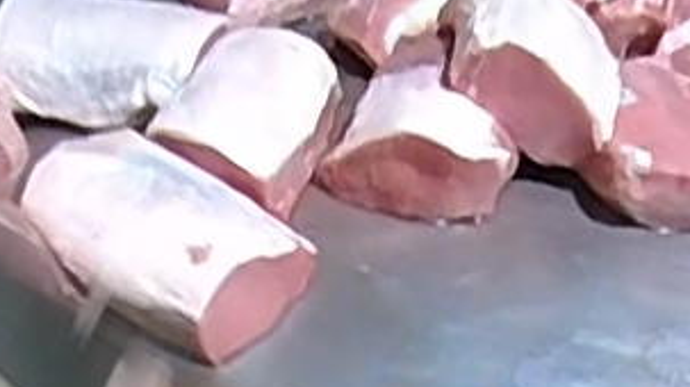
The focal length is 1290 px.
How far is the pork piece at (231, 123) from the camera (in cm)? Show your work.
Edge pixels: (195, 66), (327, 149)
Physical size ≈ 11.4 cm
Apparent size = √((327 − 195)² + (149 − 66)²) = 156 px
Depth = focal length × physical size ÷ apparent size = 1290 × 11.4 ÷ 156 = 94.3 cm
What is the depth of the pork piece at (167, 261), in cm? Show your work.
Edge pixels: (26, 134), (296, 301)
Physical size ≈ 20.7 cm
Apparent size = √((296 − 26)² + (301 − 134)²) = 317 px
Depth = focal length × physical size ÷ apparent size = 1290 × 20.7 ÷ 317 = 84.2 cm
